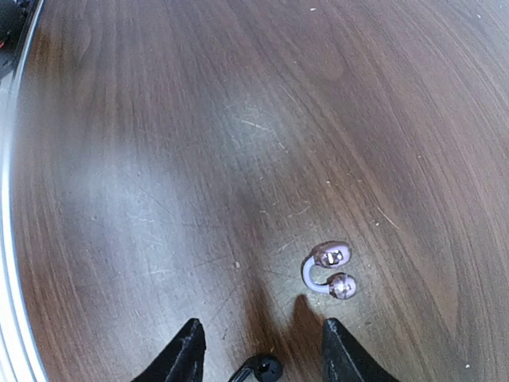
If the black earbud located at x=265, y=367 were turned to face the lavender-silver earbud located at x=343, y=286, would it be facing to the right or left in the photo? Right
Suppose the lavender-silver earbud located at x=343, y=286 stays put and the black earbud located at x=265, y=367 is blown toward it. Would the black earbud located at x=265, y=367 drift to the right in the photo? Yes
